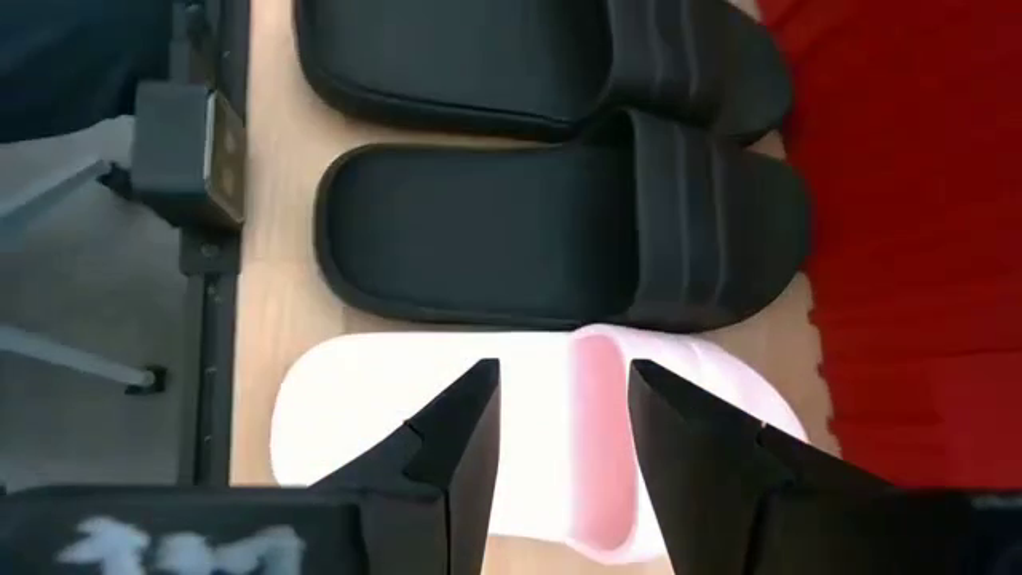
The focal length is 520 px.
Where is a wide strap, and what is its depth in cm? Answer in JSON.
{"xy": [679, 206], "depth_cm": 22.3}
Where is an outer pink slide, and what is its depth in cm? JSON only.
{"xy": [363, 380], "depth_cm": 21.8}
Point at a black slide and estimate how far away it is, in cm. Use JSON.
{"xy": [487, 66], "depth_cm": 24.2}
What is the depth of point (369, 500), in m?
0.035
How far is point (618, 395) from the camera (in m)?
0.211
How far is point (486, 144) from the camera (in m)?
0.254
